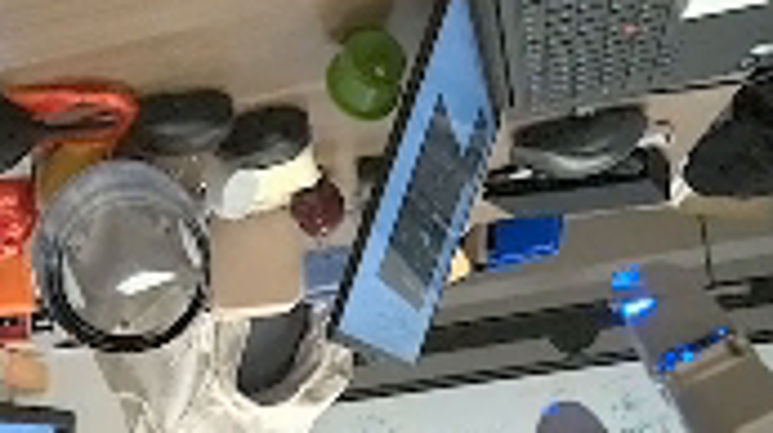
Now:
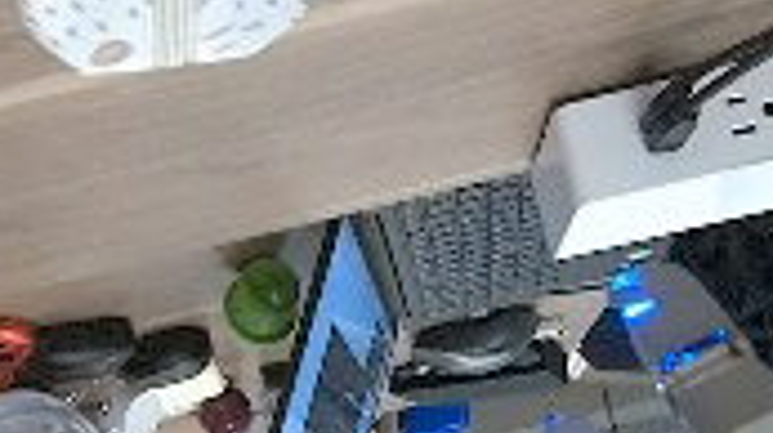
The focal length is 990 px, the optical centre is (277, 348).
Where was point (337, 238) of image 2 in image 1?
[450, 0]
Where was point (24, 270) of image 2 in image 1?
[135, 14]
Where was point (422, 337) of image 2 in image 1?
[522, 135]
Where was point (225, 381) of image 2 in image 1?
[320, 172]
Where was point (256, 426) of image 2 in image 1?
[346, 226]
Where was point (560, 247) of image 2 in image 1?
[688, 10]
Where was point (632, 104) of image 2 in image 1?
out of view
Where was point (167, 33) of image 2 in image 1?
out of view
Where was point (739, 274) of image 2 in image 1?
out of view
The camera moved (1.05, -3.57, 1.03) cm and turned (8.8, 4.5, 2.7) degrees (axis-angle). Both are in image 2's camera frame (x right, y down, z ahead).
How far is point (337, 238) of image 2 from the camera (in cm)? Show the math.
Same point in image 1: (450, 0)
Lens distortion: small, but non-square pixels can throw off triangulation
Estimated depth ≈ 53.5 cm
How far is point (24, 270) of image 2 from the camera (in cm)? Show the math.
Same point in image 1: (135, 14)
Lens distortion: small, but non-square pixels can throw off triangulation
Estimated depth ≈ 47.8 cm
